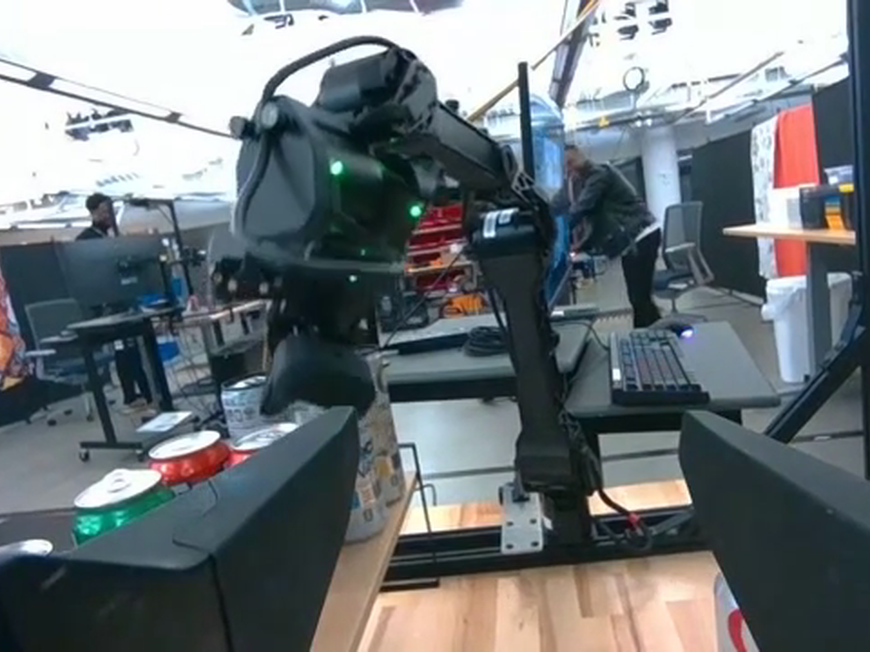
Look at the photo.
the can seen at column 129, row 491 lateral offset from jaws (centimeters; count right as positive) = -23.7
